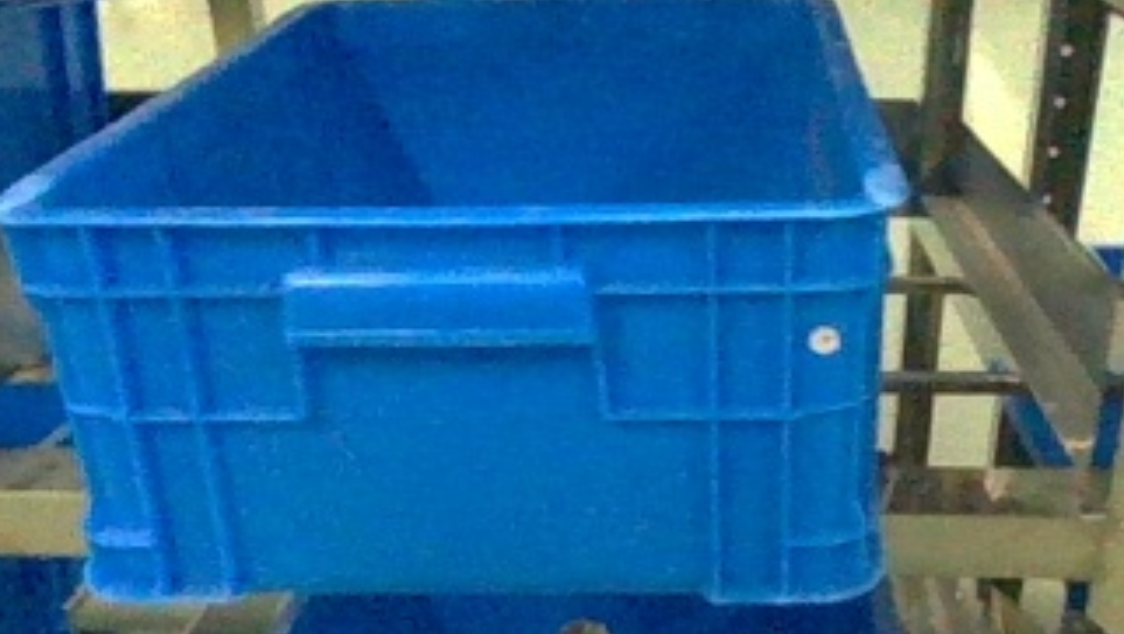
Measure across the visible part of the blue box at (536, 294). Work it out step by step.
Physical size ~ 30.2 cm
Edge pixels: (29, 292), (880, 297)
Size in the image = sqrt((880 - 29)**2 + (297 - 292)**2) = 851 px
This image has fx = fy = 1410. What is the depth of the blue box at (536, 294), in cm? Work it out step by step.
Distance from the camera = focal length * physical size / size in the image = 1410 * 30.2 / 851 = 50.0 cm
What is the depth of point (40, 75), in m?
1.212
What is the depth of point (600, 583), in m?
0.554
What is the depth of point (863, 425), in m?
0.529
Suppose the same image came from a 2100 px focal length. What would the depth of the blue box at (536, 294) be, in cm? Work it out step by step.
Distance from the camera = focal length * physical size / size in the image = 2100 * 30.2 / 851 = 74.5 cm
